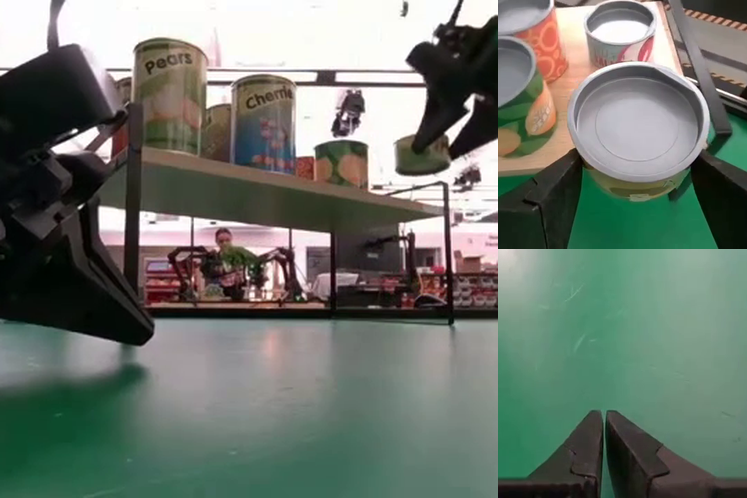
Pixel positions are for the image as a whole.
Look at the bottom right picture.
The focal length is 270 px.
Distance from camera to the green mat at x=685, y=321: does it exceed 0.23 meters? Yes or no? no
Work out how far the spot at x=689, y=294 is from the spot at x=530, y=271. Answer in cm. 11.3 centimeters
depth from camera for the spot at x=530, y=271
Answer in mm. 187 millimeters
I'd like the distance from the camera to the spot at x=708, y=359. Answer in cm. 12.5 centimeters
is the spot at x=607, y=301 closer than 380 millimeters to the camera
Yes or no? yes
